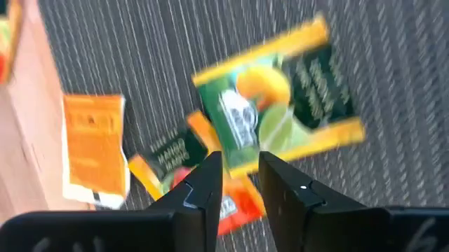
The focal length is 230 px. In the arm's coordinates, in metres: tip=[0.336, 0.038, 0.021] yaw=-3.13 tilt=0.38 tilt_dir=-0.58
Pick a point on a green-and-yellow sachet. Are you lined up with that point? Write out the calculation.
Green-and-yellow sachet: pixel (280, 105)
Spot straight below the gripper: (254, 151)
Offset right in the image ≈ 0.013 m
Offset up in the image ≈ 0.027 m
Image right, in the arm's axes = (cos(yaw), sin(yaw)) = (cos(-3.13), sin(-3.13)) = (-1.000, -0.012)
Image up, in the arm's axes = (-sin(yaw), cos(yaw)) = (0.012, -1.000)
Move = offset right × image right + offset up × image up = 0.013 × (-1.000, -0.012) + 0.027 × (0.012, -1.000) = (-0.013, -0.027) m
New position = tip + move = (0.336, 0.038) + (-0.013, -0.027) = (0.323, 0.011) m
Distance to move = √((-0.013)² + (-0.027)²) = 0.030 m
Lined up (within 0.02 m)? 0.030 ≥ 0.02, so no
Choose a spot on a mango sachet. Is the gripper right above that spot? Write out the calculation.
Mango sachet: pixel (168, 162)
Spot straight below the gripper: (254, 151)
Offset right in the image ≈ -0.055 m
Offset up in the image ≈ -0.012 m
Image right, in the arm's axes = (cos(yaw), sin(yaw)) = (cos(-3.13), sin(-3.13)) = (-1.000, -0.012)
Image up, in the arm's axes = (-sin(yaw), cos(yaw)) = (0.012, -1.000)
Move = offset right × image right + offset up × image up = -0.055 × (-1.000, -0.012) + (-0.012) × (0.012, -1.000) = (0.055, 0.013) m
New position = tip + move = (0.336, 0.038) + (0.055, 0.013) = (0.391, 0.051) m
Distance to move = √(0.055² + 0.013²) = 0.057 m
Lined up (within 0.02 m)? 0.057 ≥ 0.02, so no
